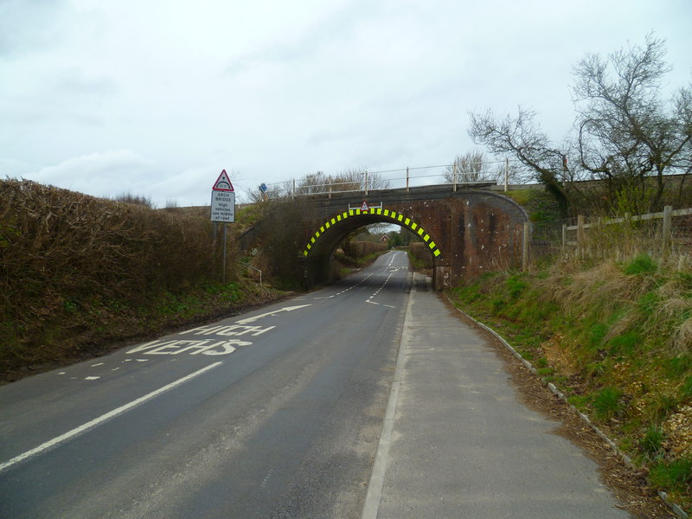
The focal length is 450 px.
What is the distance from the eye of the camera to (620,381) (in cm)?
529

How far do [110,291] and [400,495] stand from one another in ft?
27.9

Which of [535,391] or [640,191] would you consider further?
[640,191]

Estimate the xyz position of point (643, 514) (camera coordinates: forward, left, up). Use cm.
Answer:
(325, -214, -184)

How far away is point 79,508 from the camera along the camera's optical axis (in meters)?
3.23

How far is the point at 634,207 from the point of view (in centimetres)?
1060

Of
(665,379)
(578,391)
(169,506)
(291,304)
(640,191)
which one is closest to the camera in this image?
(169,506)

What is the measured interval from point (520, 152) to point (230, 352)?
15.0 m

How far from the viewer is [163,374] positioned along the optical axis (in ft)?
22.4

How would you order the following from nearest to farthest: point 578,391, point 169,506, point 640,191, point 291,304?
1. point 169,506
2. point 578,391
3. point 640,191
4. point 291,304

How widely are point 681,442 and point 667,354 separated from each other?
1.46 meters

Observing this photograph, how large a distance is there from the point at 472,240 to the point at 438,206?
2.80 m

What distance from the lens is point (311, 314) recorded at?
1505 cm

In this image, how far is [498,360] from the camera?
324 inches

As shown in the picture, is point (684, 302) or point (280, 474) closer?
point (280, 474)

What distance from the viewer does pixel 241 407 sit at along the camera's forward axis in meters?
5.50

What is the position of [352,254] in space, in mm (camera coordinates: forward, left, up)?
(57656, -831, 609)

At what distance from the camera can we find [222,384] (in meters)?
6.43

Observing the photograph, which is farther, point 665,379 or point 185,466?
point 665,379

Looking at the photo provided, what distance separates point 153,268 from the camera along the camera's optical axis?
1172 centimetres

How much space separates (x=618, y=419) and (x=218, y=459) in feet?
13.5

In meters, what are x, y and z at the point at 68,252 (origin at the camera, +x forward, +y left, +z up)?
(8.56, 5.27, 0.14)

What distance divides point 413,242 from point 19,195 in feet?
200
